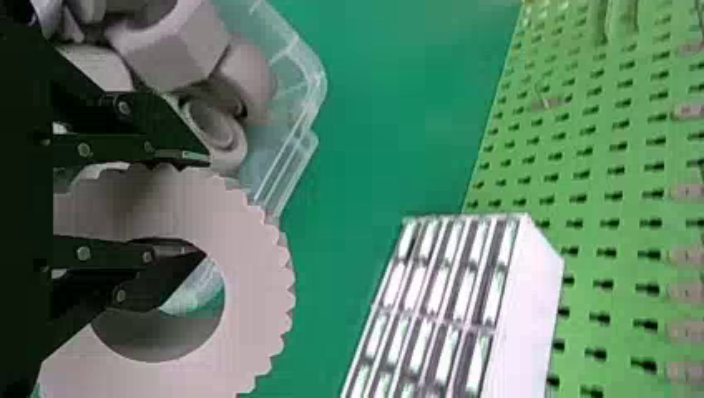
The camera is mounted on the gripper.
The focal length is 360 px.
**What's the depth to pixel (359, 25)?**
61.4 centimetres

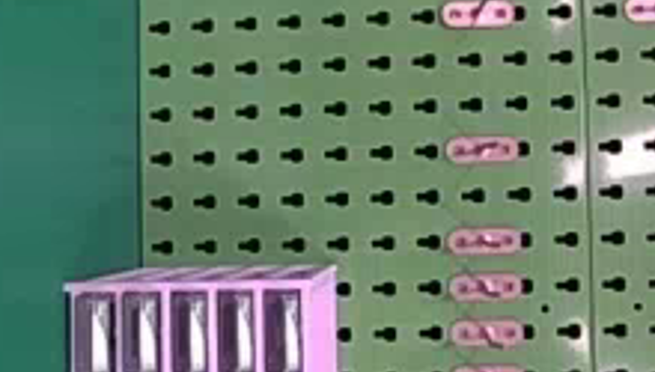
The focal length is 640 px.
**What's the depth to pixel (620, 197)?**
67.9 centimetres

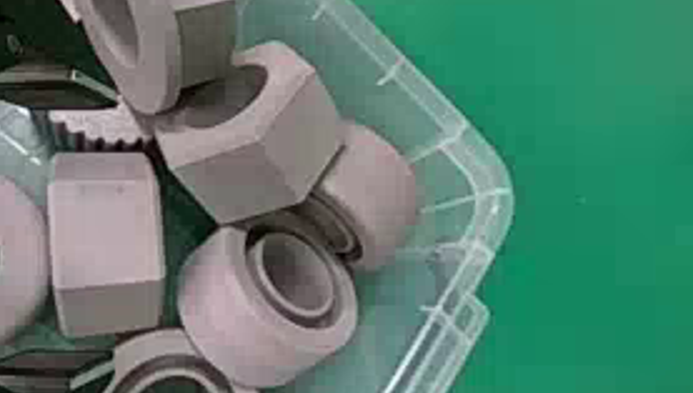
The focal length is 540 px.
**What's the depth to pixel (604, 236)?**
52.2 centimetres

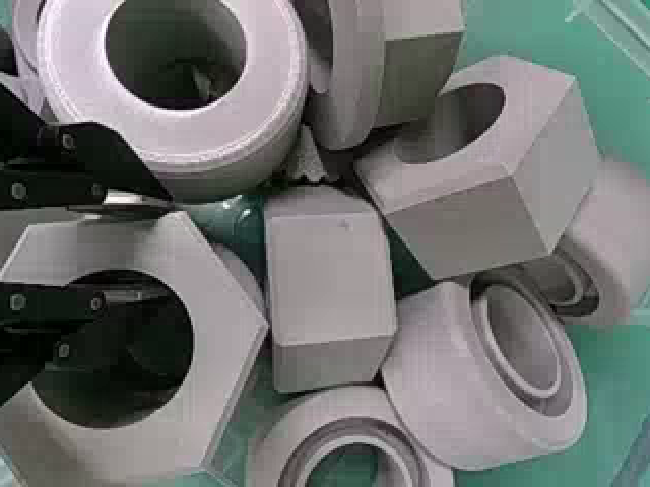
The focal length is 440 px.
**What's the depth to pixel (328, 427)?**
20.2 centimetres

